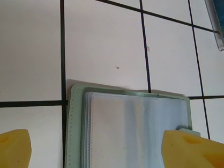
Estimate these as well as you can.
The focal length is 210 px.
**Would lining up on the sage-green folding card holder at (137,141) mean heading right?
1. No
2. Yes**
2

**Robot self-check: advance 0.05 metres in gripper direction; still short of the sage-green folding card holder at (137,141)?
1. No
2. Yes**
2

